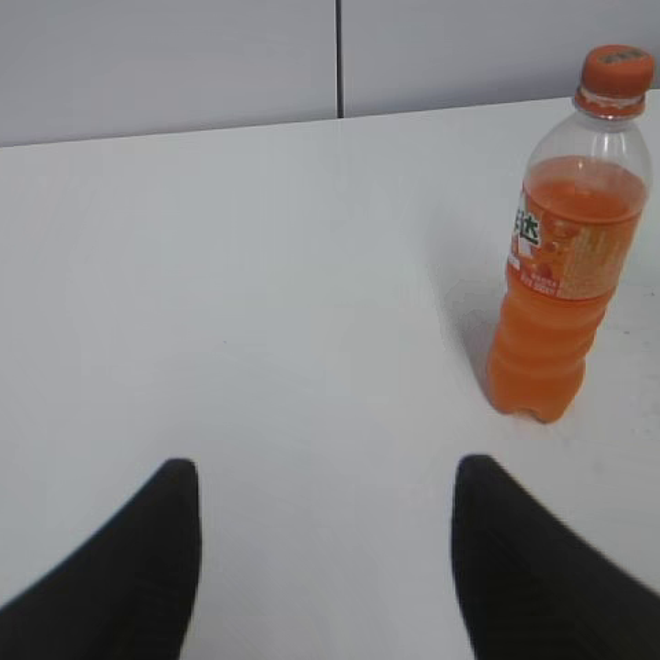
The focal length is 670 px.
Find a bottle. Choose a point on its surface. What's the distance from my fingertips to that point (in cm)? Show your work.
Where the fingertips would meet: at (326, 507), depth ≈ 12.0 cm
Bottle: at (565, 263), depth ≈ 34.8 cm
Ahead = object depth − fingertip depth = 34.8 − 12.0 = 22.8 cm
Right of the fingertips ≈ 12.8 cm
Down from the fingertips ≈ -5.8 cm
Total distance = √(ahead² + right² + down²) = √(22.8² + 12.8² + (-5.8)²) = 26.8 cm
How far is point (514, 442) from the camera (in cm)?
42.0
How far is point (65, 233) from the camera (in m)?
0.60
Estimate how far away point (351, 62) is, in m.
0.72
